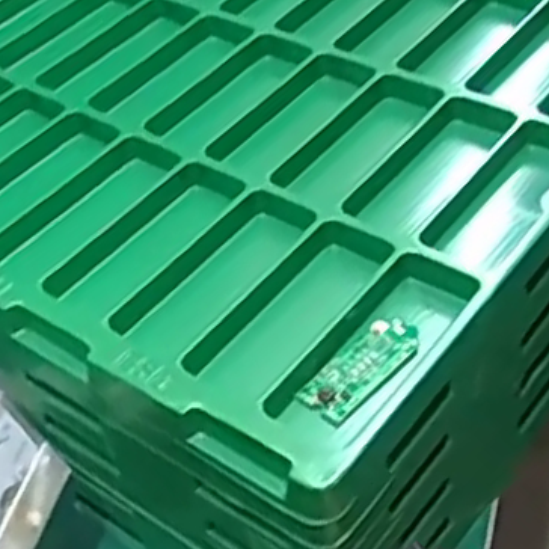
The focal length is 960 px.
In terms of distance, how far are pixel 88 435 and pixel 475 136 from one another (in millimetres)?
258

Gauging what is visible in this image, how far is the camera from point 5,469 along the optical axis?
1.316 feet

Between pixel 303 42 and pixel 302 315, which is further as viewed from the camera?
pixel 303 42

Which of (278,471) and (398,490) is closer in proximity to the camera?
(278,471)

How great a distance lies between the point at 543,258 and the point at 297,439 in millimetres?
164

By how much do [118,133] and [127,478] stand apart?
7.43 inches

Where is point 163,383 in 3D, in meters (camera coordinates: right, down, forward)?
(-0.044, 0.044, 0.382)

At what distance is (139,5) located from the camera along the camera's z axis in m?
0.619

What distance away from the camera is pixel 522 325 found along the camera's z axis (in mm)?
467

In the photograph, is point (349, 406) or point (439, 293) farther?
point (439, 293)

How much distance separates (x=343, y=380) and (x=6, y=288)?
15.7 cm

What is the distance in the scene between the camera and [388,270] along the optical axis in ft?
1.402

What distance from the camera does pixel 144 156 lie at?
1.681 ft

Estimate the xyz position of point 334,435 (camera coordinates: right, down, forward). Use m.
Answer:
(0.023, 0.064, 0.379)

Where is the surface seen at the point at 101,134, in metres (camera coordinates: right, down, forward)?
(-0.094, -0.076, 0.526)

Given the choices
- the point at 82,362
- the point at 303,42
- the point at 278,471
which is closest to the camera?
the point at 278,471

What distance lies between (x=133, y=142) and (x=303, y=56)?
0.116m

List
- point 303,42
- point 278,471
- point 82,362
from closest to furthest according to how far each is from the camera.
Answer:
point 278,471
point 82,362
point 303,42

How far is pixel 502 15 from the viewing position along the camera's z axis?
0.608 meters

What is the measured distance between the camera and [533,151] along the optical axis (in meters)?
0.501

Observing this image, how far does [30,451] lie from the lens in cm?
41.2

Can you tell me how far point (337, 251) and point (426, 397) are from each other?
0.308 ft

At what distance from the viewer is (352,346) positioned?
408 mm
